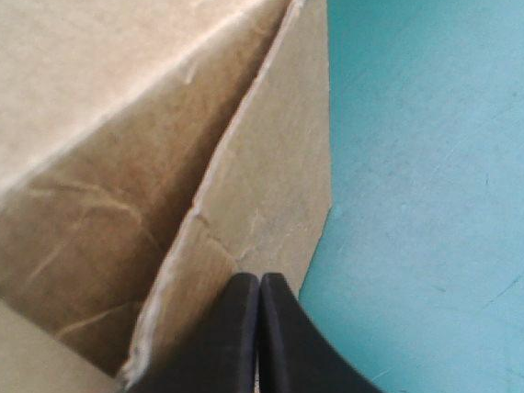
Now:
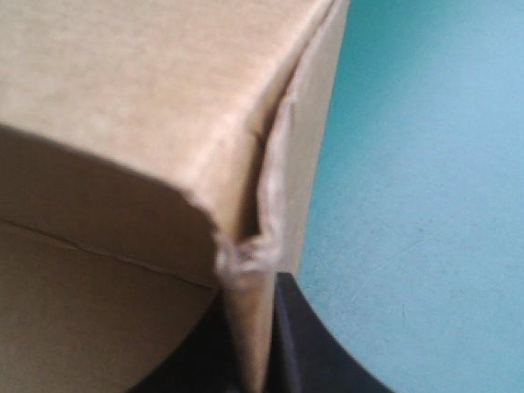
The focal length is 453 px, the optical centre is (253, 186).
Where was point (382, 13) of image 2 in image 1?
out of view
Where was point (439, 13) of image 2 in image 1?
out of view
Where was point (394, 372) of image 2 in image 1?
[473, 235]
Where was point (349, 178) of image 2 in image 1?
[437, 43]
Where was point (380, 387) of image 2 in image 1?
on the gripper
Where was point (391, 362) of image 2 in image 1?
[470, 227]
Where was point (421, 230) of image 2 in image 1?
[515, 94]
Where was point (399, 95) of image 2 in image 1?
out of view
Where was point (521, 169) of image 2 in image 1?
out of view
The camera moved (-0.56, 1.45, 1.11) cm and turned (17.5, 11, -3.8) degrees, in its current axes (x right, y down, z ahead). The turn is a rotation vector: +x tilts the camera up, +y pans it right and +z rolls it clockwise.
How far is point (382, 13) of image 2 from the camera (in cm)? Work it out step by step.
Same point in image 1: out of view, so can't triangulate
Depth: about 40.0 cm
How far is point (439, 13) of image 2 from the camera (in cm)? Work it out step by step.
Same point in image 1: out of view, so can't triangulate
Depth: about 40.0 cm
